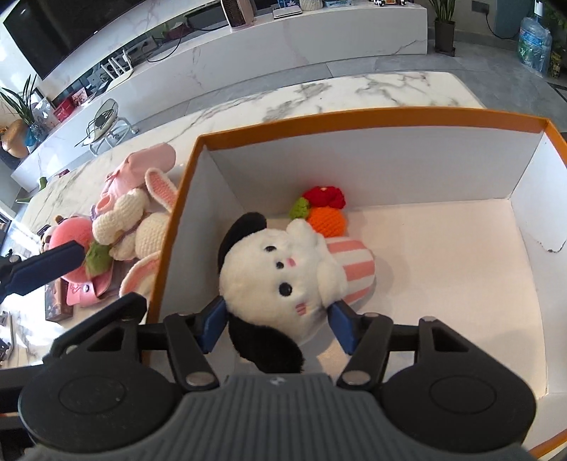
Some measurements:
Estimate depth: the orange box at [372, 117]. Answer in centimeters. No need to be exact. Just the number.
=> 15
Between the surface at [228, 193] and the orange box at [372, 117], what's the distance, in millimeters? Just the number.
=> 132
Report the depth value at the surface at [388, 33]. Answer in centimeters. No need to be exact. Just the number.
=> 100
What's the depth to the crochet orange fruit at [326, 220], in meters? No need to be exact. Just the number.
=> 0.20
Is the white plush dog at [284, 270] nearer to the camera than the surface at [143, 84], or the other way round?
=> white plush dog at [284, 270]
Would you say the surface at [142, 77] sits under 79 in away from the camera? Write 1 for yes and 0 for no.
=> 1
